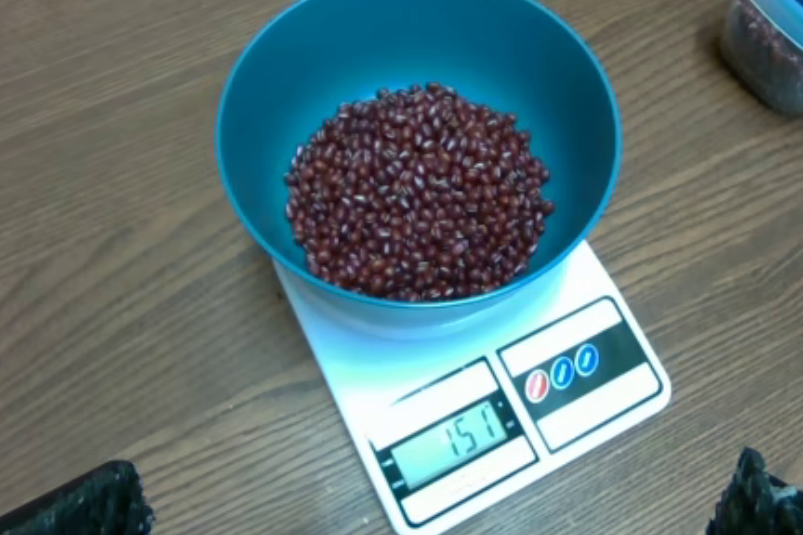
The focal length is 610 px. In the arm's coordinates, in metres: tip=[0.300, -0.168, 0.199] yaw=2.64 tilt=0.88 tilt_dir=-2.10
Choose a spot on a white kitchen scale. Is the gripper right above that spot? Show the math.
White kitchen scale: at (480, 400)
Spot straight below the gripper: (421, 533)
Offset right in the picture ~ 0.026 m
Offset up in the picture ~ 0.060 m
Picture right, in the arm's axes = (cos(yaw), sin(yaw)) = (cos(2.64), sin(2.64)) = (-0.877, 0.481)
Picture up, in the arm's axes = (-sin(yaw), cos(yaw)) = (-0.481, -0.877)
Move = offset right * picture right + offset up * picture up = 0.026 * (-0.877, 0.481) + 0.060 * (-0.481, -0.877) = (-0.052, -0.040) m
Target = tip + move = (0.300, -0.168) + (-0.052, -0.040) = (0.248, -0.208) m
Length of the move = sqrt((-0.052)**2 + (-0.040)**2) = 0.066 m
Lined up (within 0.02 m)? 0.066 >= 0.02, so no
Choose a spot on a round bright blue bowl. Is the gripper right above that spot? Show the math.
Round bright blue bowl: at (393, 30)
Spot straight below the gripper: (421, 533)
Offset right in the picture ~ -0.022 m
Offset up in the picture ~ 0.229 m
Picture right, in the arm's axes = (cos(yaw), sin(yaw)) = (cos(2.64), sin(2.64)) = (-0.877, 0.481)
Picture up, in the arm's axes = (-sin(yaw), cos(yaw)) = (-0.481, -0.877)
Move = offset right * picture right + offset up * picture up = -0.022 * (-0.877, 0.481) + 0.229 * (-0.481, -0.877) = (-0.091, -0.211) m
Target = tip + move = (0.300, -0.168) + (-0.091, -0.211) = (0.209, -0.379) m
Length of the move = sqrt((-0.091)**2 + (-0.211)**2) = 0.230 m
Lined up (within 0.02 m)? 0.230 >= 0.02, so no
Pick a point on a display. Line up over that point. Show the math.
Display: at (467, 433)
Spot straight below the gripper: (421, 533)
Offset right in the picture ~ 0.020 m
Offset up in the picture ~ 0.044 m
Picture right, in the arm's axes = (cos(yaw), sin(yaw)) = (cos(2.64), sin(2.64)) = (-0.877, 0.481)
Picture up, in the arm's axes = (-sin(yaw), cos(yaw)) = (-0.481, -0.877)
Move = offset right * picture right + offset up * picture up = 0.020 * (-0.877, 0.481) + 0.044 * (-0.481, -0.877) = (-0.039, -0.029) m
Target = tip + move = (0.300, -0.168) + (-0.039, -0.029) = (0.261, -0.197) m
Length of the move = sqrt((-0.039)**2 + (-0.029)**2) = 0.049 m
Lined up to begin with (within 0.02 m)? 0.049 >= 0.02, so no
